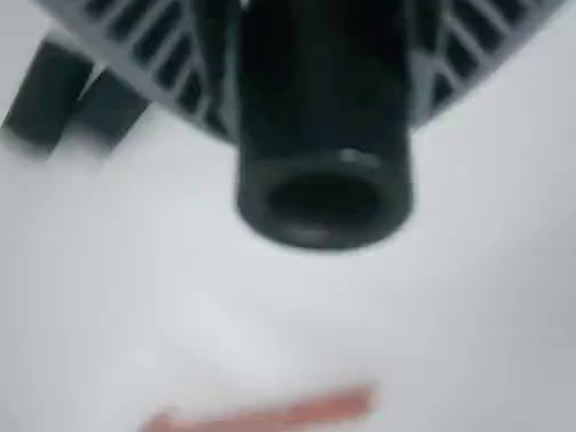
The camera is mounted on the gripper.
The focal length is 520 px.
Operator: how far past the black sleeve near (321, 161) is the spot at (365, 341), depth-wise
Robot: ~248mm.
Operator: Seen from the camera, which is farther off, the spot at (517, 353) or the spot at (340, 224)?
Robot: The spot at (517, 353).
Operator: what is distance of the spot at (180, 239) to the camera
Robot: ~331mm.
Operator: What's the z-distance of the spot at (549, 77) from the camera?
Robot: ~340mm.
